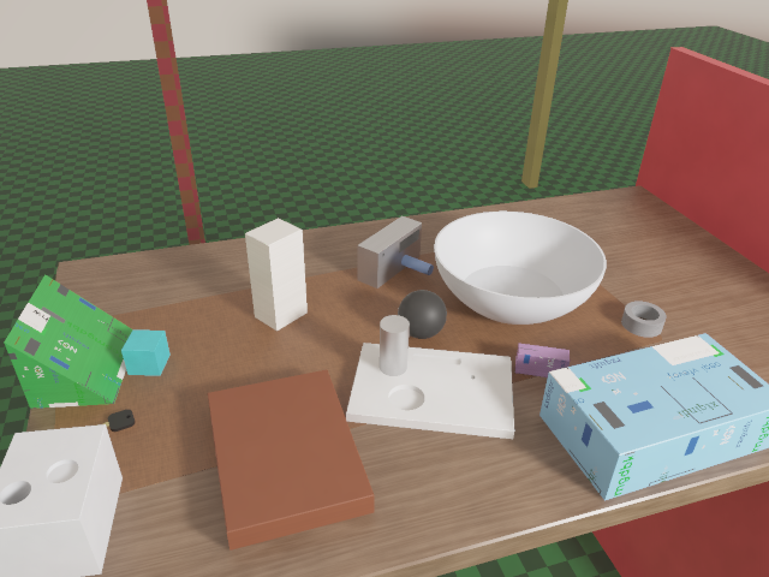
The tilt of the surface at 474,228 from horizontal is 71 degrees.
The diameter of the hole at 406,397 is 3.8 centimetres.
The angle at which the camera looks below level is 34 degrees.
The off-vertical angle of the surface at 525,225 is 17 degrees.
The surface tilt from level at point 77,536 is 90 degrees.
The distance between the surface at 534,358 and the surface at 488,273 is 19.6 centimetres.
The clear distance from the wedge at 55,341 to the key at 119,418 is 1.7 centimetres.
